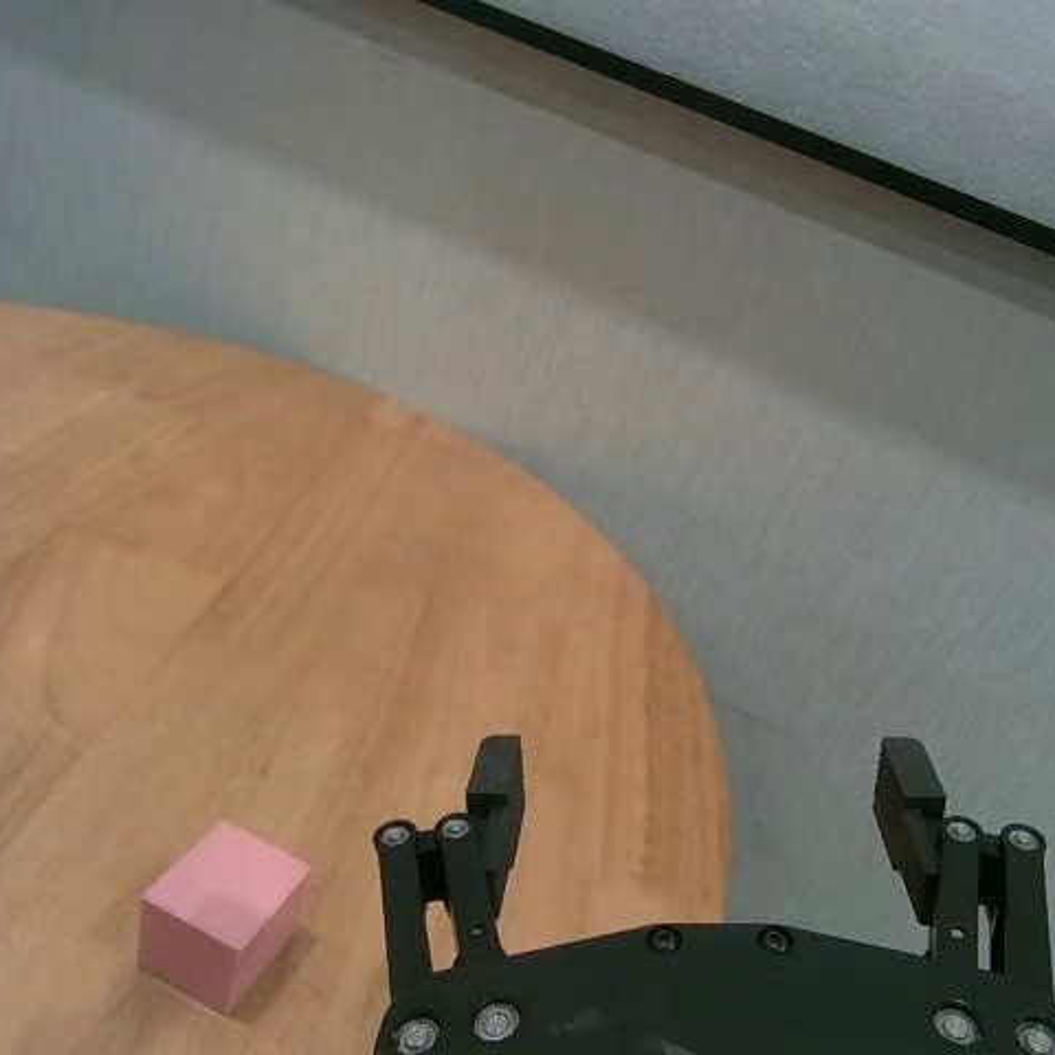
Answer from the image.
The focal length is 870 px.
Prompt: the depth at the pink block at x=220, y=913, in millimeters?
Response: The camera sees the pink block at x=220, y=913 at a depth of 224 millimeters.

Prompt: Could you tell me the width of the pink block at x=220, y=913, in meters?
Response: The pink block at x=220, y=913 measures 0.039 meters across.

